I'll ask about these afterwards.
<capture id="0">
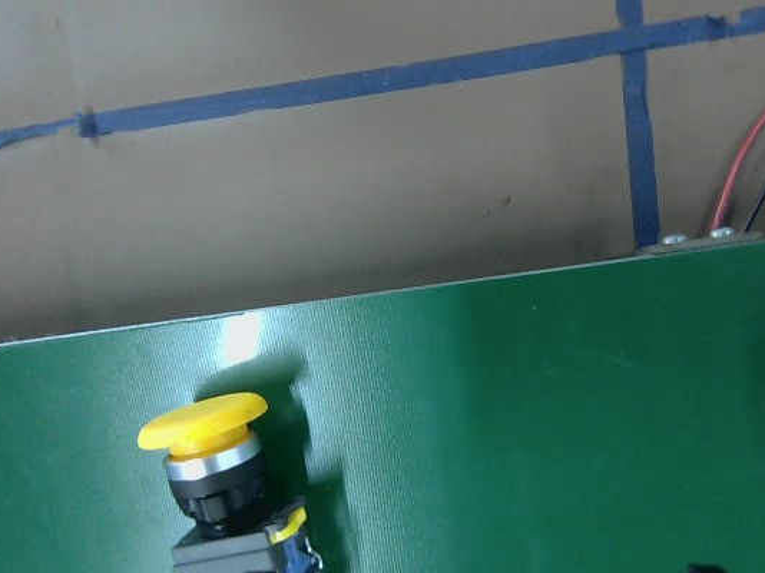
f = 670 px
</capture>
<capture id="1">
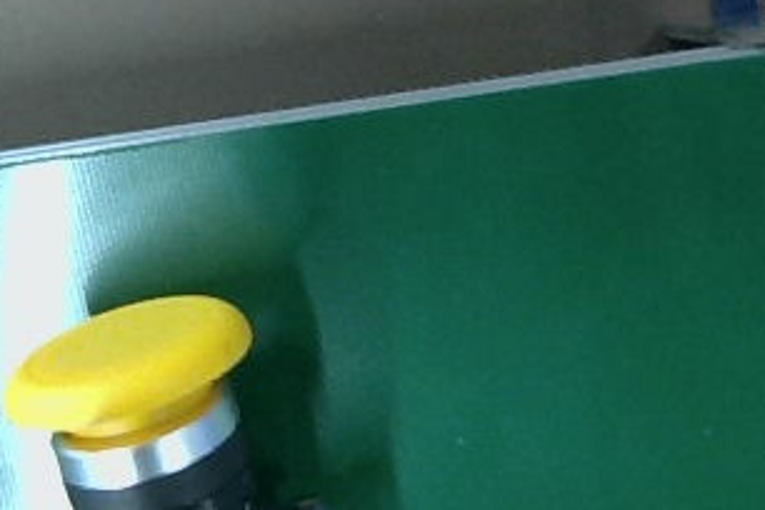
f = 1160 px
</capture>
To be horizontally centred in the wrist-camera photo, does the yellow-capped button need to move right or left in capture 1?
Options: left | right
right
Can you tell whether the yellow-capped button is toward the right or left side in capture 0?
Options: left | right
left
